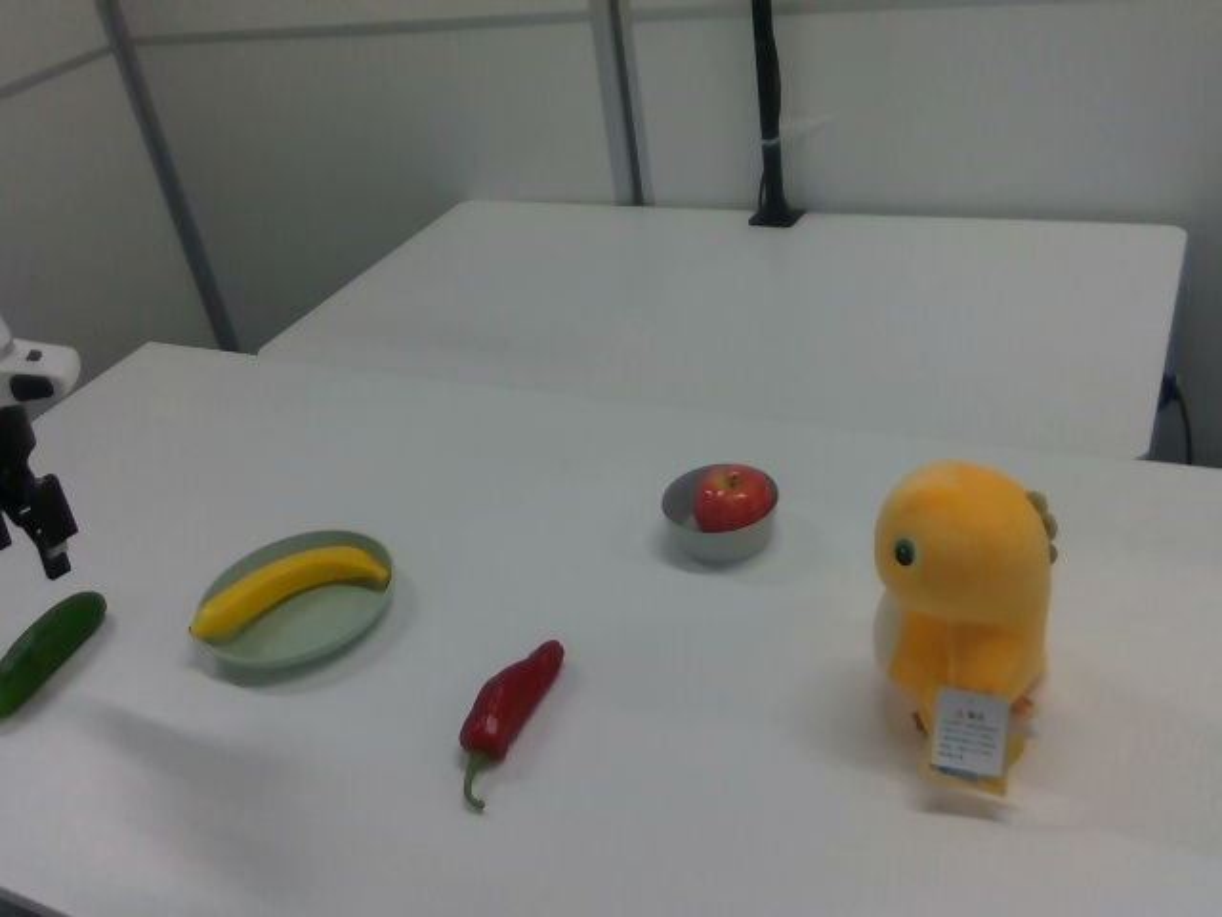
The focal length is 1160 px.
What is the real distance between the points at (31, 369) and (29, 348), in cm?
4.0
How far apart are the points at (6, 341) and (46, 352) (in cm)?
3.3
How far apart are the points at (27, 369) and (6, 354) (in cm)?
2.4
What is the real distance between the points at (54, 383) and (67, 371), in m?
0.02
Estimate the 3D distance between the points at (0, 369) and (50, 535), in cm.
15.1
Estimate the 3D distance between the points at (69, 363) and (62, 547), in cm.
17.0
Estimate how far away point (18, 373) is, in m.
0.97
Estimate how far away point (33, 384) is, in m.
0.98
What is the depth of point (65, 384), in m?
0.98
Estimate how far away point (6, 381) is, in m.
0.97
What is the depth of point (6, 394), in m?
0.97
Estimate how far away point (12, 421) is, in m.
1.00
